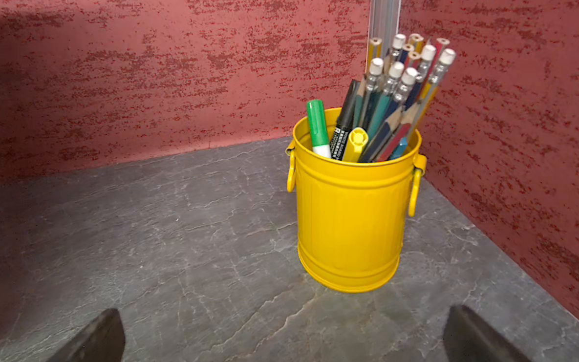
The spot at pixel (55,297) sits twenty-eight centimetres from the camera.
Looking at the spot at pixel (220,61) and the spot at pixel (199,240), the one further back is the spot at pixel (220,61).
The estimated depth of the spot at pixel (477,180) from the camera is thirty-nine centimetres.
